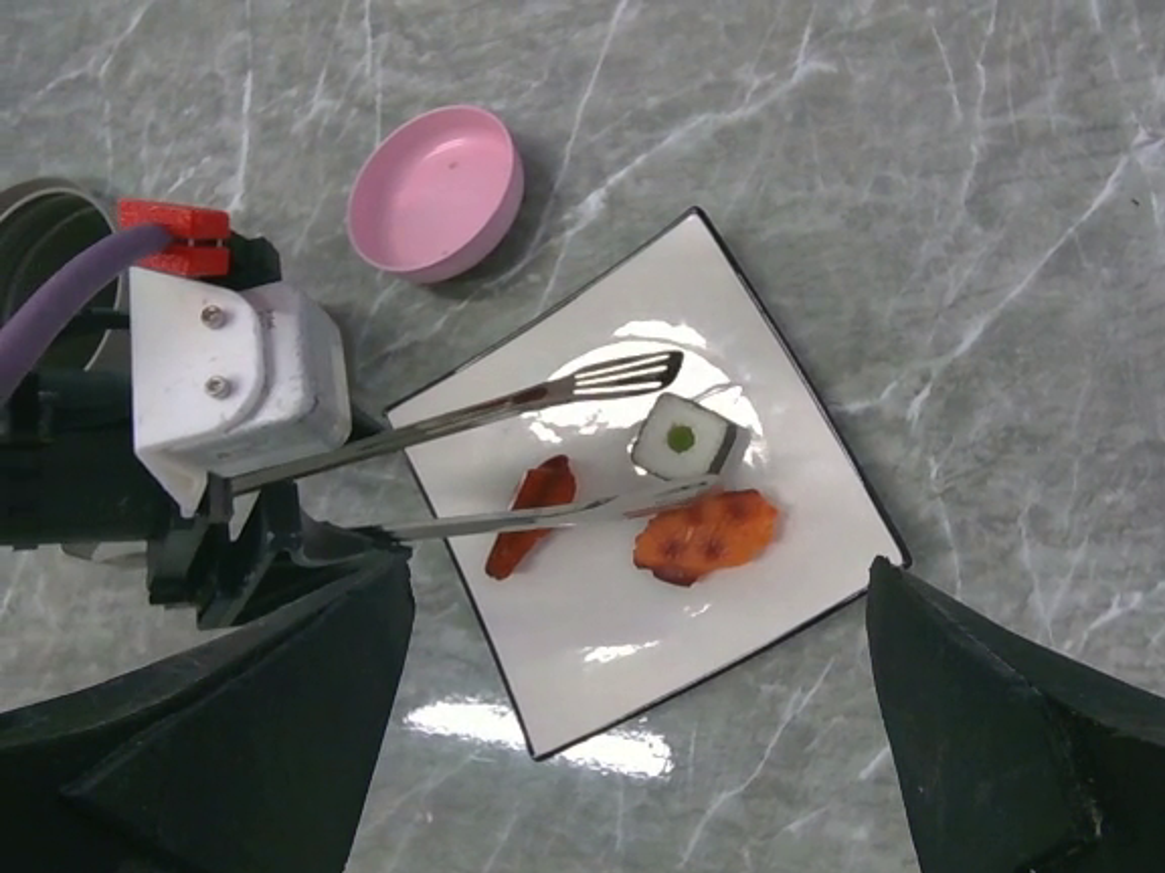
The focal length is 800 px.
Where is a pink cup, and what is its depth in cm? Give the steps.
Location: (437, 190)
Edges: (371, 262), (505, 128)
Apparent size = √((505 - 371)² + (262 - 128)²) = 190 px
Physical size ≈ 11.1 cm
Depth = focal length · physical size / apparent size = 800 · 11.1 / 190 = 46.7 cm
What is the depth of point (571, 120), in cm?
47.1
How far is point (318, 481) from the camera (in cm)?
49.3
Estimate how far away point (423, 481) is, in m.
0.448
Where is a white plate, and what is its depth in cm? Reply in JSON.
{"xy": [595, 641], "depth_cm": 41.2}
